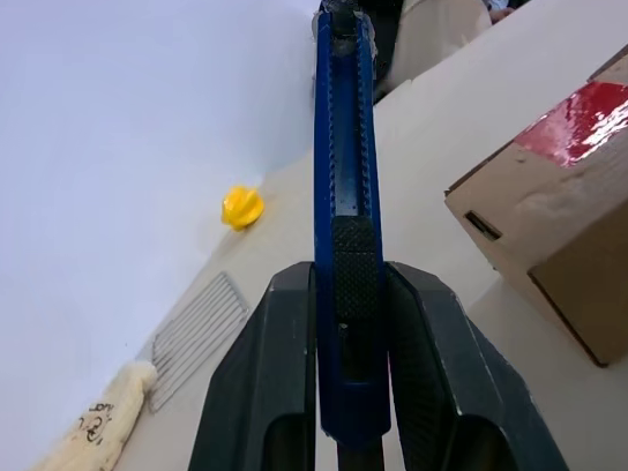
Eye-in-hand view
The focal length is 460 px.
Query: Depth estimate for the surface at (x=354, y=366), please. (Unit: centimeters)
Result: 8.5 cm.
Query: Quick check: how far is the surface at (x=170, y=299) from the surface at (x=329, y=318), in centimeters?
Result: 66.1 cm.
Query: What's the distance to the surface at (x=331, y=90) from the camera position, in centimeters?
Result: 11.1 cm.
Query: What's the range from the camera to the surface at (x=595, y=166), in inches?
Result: 6.1 in.
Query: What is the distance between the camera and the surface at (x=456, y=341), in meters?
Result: 0.067 m.
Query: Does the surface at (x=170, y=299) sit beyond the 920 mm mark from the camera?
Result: No.
